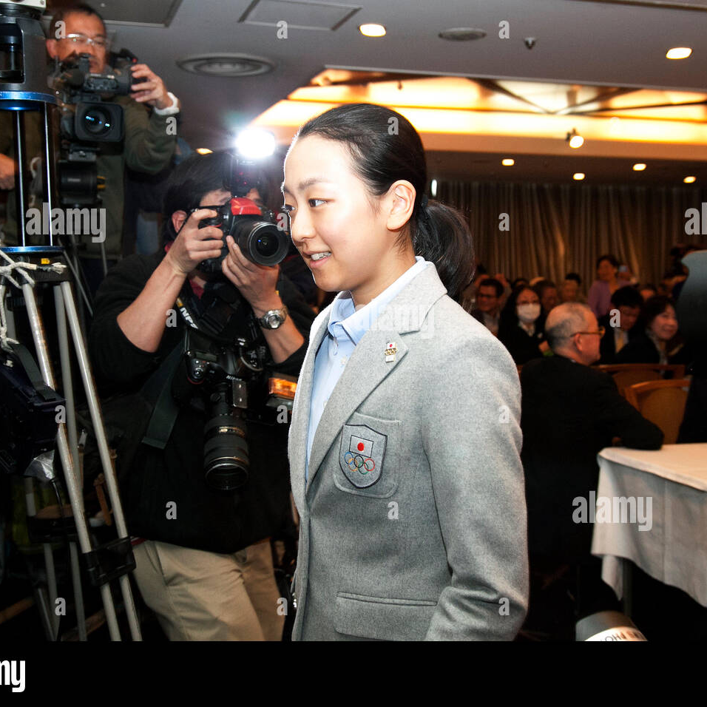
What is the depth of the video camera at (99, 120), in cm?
163.4
